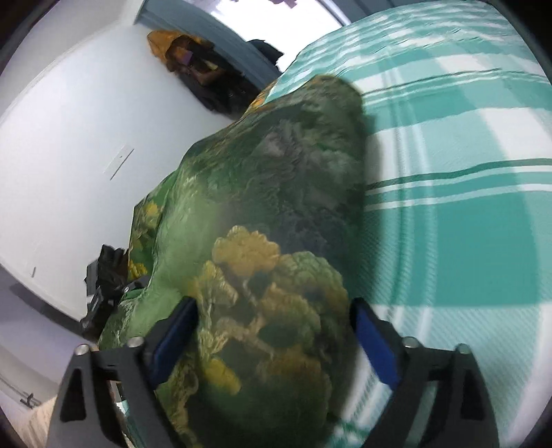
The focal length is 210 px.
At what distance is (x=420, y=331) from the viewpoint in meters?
0.07

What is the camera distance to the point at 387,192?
0.428ft

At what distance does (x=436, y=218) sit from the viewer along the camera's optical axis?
0.10 metres

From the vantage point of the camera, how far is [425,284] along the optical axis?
8.5 cm

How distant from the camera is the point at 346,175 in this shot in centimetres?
11.6

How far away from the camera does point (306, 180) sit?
0.353 feet

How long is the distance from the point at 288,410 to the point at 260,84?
2400 millimetres

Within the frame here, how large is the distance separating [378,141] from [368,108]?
75mm

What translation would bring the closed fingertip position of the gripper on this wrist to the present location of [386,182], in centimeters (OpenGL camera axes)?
(8.3, 7.8, -0.6)

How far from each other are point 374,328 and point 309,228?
0.05 m

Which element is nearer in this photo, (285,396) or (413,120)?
(285,396)

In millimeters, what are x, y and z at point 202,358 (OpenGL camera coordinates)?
(-31, -53, -80)

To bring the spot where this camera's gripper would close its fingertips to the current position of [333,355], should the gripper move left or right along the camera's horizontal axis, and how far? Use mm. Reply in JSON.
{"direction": "right", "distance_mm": 27}

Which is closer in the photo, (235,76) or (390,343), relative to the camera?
(390,343)

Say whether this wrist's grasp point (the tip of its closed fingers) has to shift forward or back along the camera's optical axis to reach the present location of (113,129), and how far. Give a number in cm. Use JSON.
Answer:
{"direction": "forward", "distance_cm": 104.9}

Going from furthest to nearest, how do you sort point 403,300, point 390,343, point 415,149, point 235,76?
point 235,76
point 415,149
point 403,300
point 390,343

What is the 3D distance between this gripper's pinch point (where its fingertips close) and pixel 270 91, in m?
0.84

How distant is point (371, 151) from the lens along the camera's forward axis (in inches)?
6.35

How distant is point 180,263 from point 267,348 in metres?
0.06

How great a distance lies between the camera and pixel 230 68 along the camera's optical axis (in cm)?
148.8

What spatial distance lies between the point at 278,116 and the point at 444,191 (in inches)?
4.82

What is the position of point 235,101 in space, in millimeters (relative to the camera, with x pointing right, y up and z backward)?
(-348, 1324, -1715)

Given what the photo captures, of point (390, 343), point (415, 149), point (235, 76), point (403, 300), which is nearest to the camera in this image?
point (390, 343)

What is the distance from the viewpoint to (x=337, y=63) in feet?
1.34

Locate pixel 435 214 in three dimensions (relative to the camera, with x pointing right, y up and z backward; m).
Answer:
(0.097, 0.014, -0.097)

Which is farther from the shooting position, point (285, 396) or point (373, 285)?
point (373, 285)

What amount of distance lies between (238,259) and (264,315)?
0.088 feet
